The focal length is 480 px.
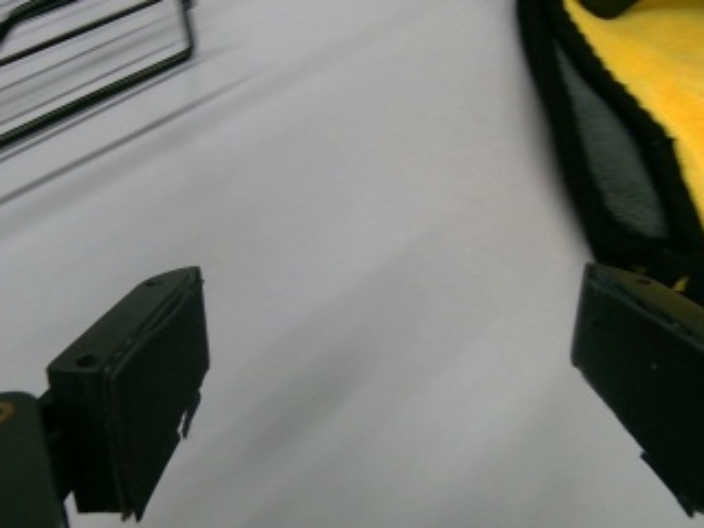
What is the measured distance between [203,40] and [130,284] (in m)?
0.130

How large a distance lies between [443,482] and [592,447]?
50mm

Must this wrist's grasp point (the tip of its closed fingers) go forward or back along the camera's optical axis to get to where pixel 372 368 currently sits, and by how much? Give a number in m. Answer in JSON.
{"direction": "forward", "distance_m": 0.046}

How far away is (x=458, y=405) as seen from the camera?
0.156 metres

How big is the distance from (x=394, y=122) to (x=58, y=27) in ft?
0.551

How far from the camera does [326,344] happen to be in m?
0.163

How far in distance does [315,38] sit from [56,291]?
163mm

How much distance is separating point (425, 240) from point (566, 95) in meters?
0.102

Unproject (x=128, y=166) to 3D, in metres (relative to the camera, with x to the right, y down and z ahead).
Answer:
(-0.090, -0.040, 0.190)

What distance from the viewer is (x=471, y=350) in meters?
0.165

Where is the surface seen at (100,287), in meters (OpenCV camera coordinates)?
(-0.089, 0.008, 0.166)

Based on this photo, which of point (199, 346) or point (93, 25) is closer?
point (199, 346)

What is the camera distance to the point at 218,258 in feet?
0.573

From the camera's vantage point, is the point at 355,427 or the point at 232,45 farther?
the point at 232,45

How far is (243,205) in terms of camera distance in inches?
7.32

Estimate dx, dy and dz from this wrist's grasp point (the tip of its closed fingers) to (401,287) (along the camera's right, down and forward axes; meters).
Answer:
(0.011, 0.001, 0.061)

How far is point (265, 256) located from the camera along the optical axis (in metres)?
0.176

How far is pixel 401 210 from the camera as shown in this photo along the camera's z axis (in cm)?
19.0

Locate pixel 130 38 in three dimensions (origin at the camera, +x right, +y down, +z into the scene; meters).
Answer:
(-0.105, -0.107, 0.224)

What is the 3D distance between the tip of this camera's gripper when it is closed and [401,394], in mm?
56

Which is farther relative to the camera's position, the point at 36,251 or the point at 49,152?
the point at 49,152

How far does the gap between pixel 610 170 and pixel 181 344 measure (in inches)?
7.30

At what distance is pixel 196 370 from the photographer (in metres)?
0.093

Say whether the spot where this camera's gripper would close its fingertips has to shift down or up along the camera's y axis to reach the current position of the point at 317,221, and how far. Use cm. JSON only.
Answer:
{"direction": "up", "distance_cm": 2.4}

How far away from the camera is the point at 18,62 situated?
0.212m

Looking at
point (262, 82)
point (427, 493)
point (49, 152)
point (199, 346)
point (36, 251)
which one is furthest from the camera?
point (262, 82)

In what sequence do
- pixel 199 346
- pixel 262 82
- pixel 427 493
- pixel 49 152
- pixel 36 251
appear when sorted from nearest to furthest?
pixel 199 346, pixel 427 493, pixel 36 251, pixel 49 152, pixel 262 82
